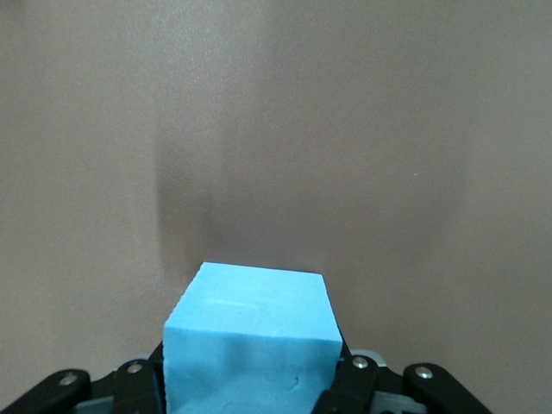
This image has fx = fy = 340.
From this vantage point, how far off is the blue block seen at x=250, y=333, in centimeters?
11.1 cm.
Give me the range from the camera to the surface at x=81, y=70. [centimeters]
14.9 cm.
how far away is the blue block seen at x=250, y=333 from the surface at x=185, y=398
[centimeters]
3.2 cm.
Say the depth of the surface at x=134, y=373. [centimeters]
10.8 cm.
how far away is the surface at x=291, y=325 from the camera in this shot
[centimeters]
11.8 cm.
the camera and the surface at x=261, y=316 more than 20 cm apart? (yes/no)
No.
